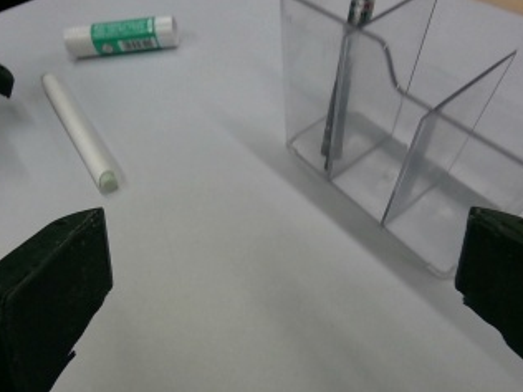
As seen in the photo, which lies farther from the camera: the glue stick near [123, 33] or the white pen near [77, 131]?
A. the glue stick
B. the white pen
A. the glue stick
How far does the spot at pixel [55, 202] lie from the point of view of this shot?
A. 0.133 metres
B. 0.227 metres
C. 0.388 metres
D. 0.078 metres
B. 0.227 metres
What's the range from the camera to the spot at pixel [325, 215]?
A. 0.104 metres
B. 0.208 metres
B. 0.208 metres
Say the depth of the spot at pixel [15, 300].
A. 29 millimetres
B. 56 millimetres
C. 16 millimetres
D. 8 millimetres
B. 56 millimetres
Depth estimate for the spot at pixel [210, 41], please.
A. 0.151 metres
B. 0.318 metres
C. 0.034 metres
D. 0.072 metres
B. 0.318 metres
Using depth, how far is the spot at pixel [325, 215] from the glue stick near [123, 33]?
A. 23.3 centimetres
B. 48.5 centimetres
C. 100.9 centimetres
A. 23.3 centimetres
